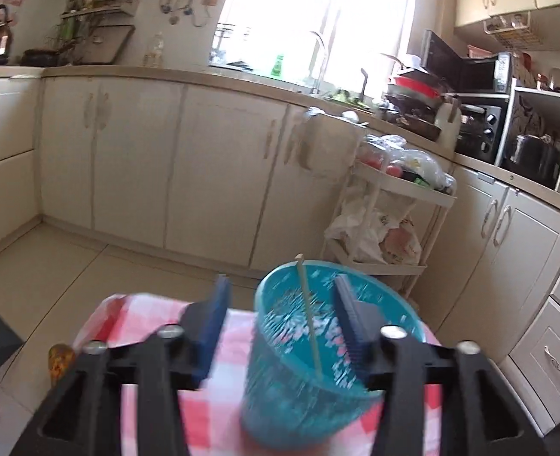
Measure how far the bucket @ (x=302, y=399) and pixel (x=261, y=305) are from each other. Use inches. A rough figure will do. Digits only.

3

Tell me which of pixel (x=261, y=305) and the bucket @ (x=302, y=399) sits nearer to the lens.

bucket @ (x=302, y=399)

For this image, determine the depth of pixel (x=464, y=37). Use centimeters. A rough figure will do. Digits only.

106

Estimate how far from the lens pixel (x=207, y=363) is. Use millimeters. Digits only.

75

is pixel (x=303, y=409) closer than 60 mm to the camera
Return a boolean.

False

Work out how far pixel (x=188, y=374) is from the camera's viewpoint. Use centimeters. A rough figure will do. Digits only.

7

